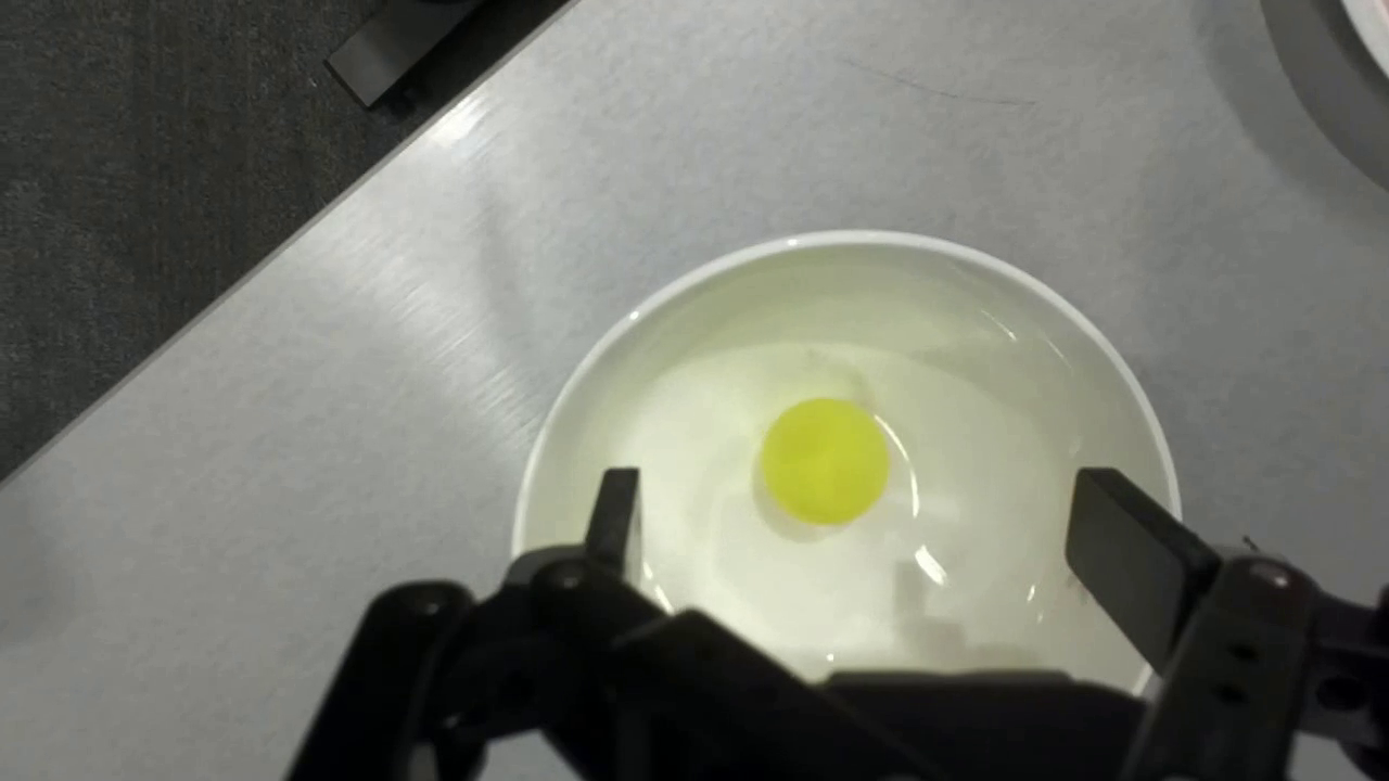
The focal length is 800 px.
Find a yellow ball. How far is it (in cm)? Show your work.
Location: (827, 462)
Opposite edges: (762, 448), (888, 474)
Size in pixels = √((888 − 762)² + (474 − 448)²) = 129 px
Real size ≈ 4.0 cm
Depth = focal length × real size ÷ size in pixels = 800 × 4.0 ÷ 129 = 24.8 cm
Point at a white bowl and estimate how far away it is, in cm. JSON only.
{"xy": [890, 321], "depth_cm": 23.6}
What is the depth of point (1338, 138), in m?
0.263
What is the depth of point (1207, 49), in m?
0.260
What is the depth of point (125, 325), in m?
1.054
